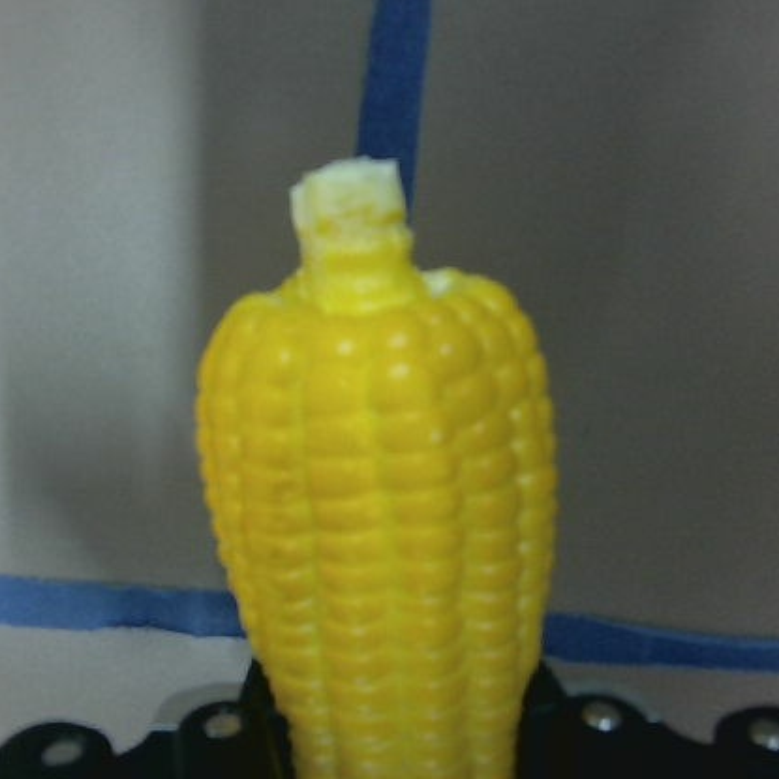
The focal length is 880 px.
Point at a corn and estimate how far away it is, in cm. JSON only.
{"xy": [376, 413], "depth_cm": 11.0}
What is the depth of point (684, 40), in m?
0.153
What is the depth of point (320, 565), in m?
0.115
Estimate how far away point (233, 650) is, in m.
0.182
